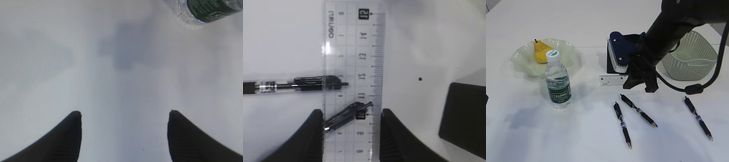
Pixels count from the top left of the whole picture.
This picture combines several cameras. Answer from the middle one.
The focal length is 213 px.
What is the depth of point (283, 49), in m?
0.221
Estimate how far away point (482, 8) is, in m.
0.293
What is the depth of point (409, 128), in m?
0.268
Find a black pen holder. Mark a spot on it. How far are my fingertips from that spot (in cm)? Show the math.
Where the fingertips would meet: at (350, 115), depth ≈ 12.1 cm
Black pen holder: at (466, 118), depth ≈ 24.4 cm
Ahead = object depth - fingertip depth = 24.4 - 12.1 = 12.3 cm
Right of the fingertips ≈ 13.0 cm
Down from the fingertips ≈ 2.9 cm
Straight-line distance = √(ahead² + right² + down²) = √(12.3² + 13.0² + 2.9²) = 18.1 cm
